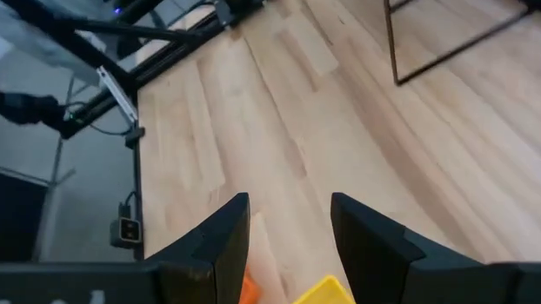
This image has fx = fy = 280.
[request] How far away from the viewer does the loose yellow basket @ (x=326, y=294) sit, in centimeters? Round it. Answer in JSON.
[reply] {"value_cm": 33}
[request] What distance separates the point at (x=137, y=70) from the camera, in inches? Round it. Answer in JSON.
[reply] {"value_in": 31}
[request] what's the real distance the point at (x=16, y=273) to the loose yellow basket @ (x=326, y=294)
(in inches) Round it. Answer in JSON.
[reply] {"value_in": 13}
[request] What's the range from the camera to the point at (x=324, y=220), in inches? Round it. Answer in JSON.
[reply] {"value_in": 16}
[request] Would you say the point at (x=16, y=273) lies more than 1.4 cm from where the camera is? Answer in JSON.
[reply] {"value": true}
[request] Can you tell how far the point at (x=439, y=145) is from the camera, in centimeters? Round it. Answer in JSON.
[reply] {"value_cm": 38}
